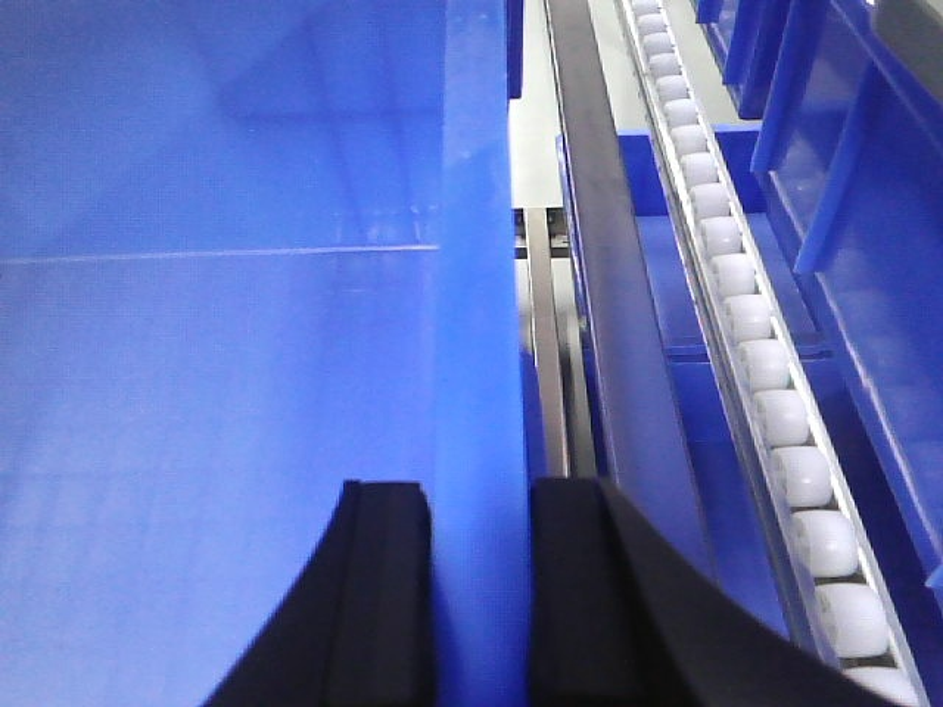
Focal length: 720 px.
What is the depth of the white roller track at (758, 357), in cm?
39.8
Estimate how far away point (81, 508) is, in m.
0.28
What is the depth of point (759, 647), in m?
0.07
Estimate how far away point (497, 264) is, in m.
0.14
